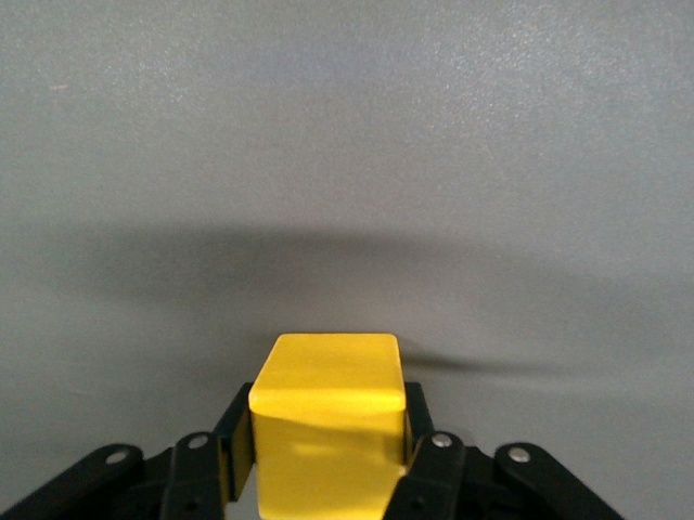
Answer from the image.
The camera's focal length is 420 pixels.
### Please verify whether the lens is less than 21 cm from the block seen at (326, 417).
Yes.

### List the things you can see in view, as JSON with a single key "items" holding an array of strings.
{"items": ["yellow block", "black gripper fingers", "grey surface"]}

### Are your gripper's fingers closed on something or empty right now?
They appear to be closed around an object, with one finger on each side of it.

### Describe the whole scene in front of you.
A yellow block with rounded edges sits between two black gripper fingers at the bottom of the view. Behind it is a plain grey surface with soft, dark shadows across it.

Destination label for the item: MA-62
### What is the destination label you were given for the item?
The destination label is MA-62.

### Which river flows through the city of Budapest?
The Danube

